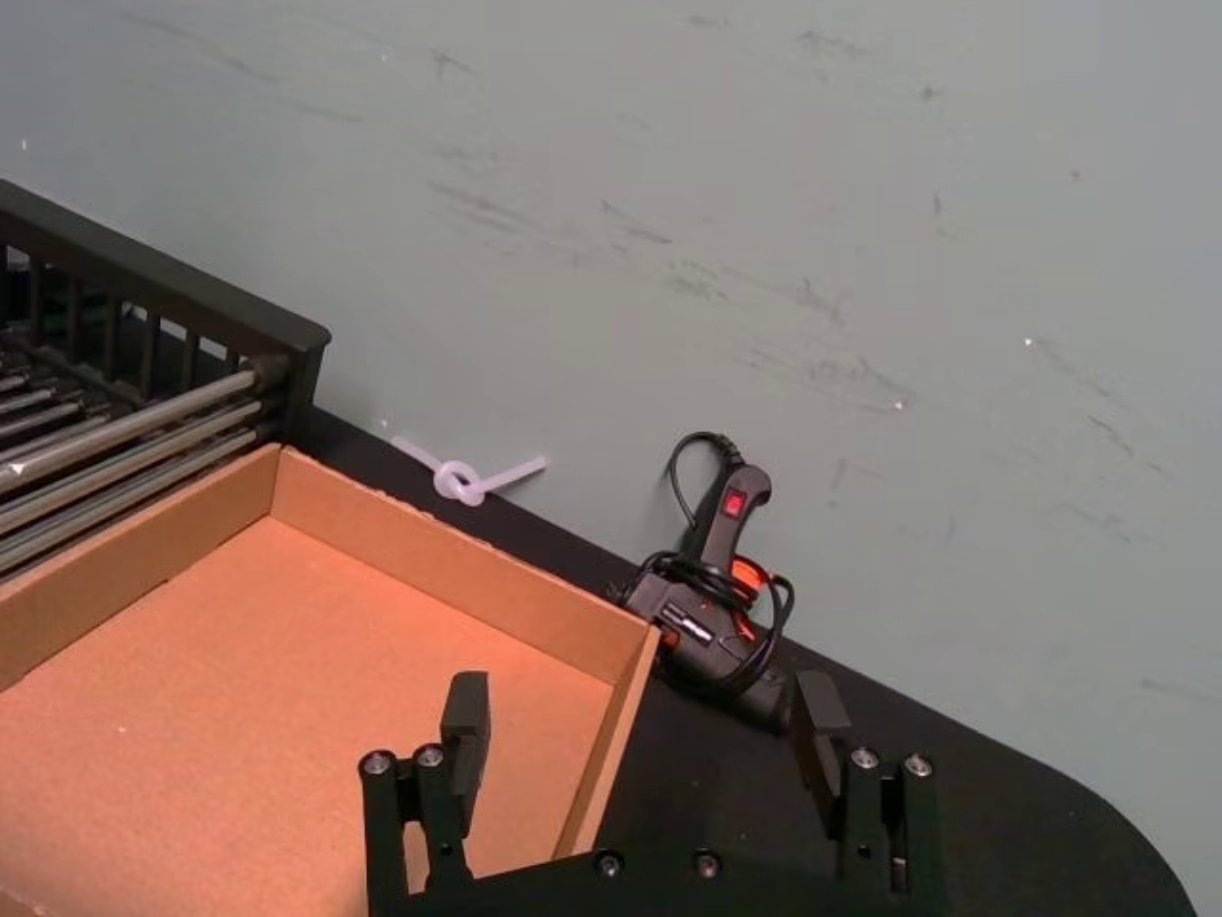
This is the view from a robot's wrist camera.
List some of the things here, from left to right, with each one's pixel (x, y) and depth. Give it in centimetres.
1. black metal rack: [88, 302], 43.3 cm
2. cardboard box: [193, 690], 26.8 cm
3. black glue gun: [699, 595], 36.1 cm

